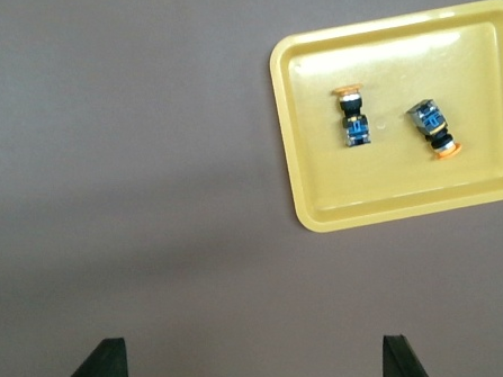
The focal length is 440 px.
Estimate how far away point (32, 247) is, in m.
0.62
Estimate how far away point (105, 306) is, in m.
0.64
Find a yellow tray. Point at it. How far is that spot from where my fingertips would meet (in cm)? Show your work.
Where the fingertips would meet: at (255, 344), depth ≈ 16.4 cm
Yellow tray: at (457, 55), depth ≈ 58.2 cm
Forward = object depth - fingertip depth = 58.2 - 16.4 = 41.8 cm
Right of the fingertips ≈ 24.4 cm
Down from the fingertips ≈ -23.5 cm
Distance = √(forward² + right² + down²) = √(41.8² + 24.4² + (-23.5)²) = 53.8 cm
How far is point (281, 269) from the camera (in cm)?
63.6
